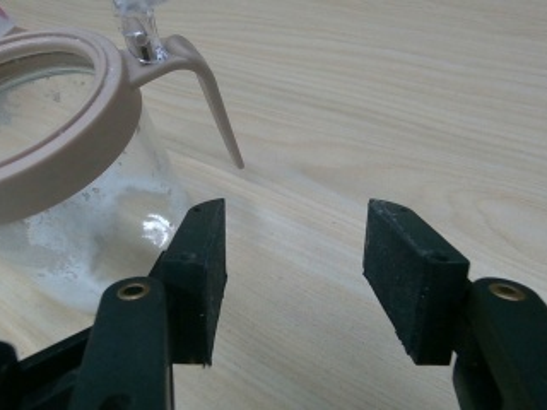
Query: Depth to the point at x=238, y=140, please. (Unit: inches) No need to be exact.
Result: 9 inches
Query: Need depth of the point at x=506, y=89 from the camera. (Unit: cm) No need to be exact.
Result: 23 centimetres
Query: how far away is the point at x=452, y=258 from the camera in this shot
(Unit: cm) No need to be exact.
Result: 7 centimetres
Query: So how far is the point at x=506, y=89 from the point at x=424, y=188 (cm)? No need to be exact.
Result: 10 centimetres
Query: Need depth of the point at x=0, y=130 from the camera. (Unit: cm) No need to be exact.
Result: 14 centimetres
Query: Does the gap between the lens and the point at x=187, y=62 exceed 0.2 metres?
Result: no
